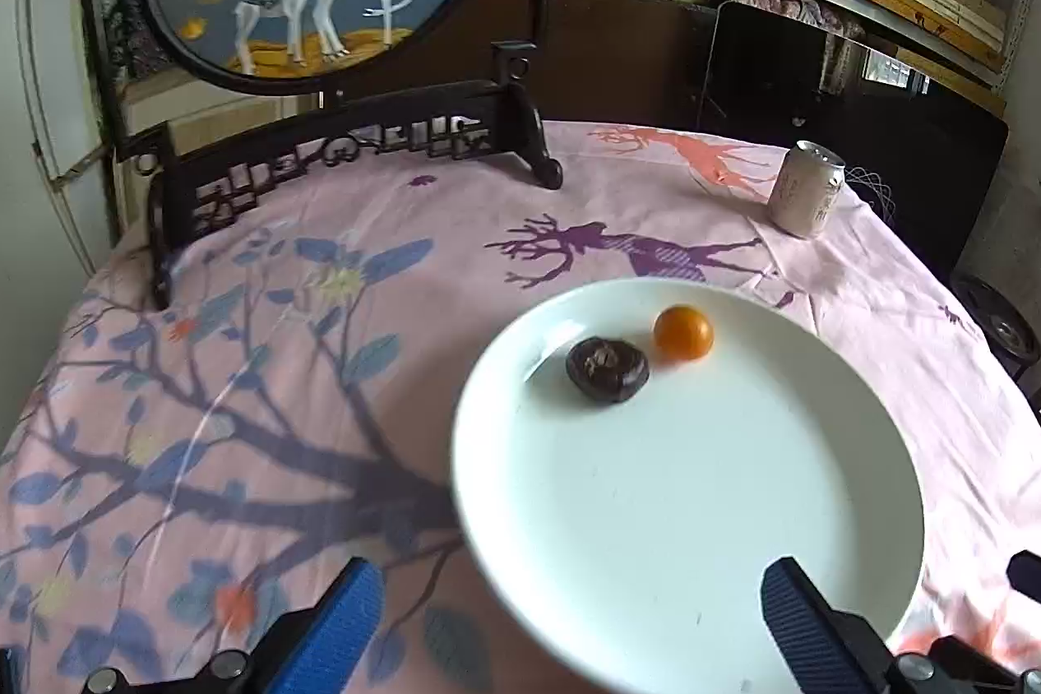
### Measuring sideways from the white plate seen at 858,474, which edge of the frame, left or right, could a ruler reach only in the longest distance?
a: right b: left
b

### The white plate seen at 858,474 never gets reached by a sideways scan starting at the image centre if the scan goes which way, left or right?
a: left b: right
a

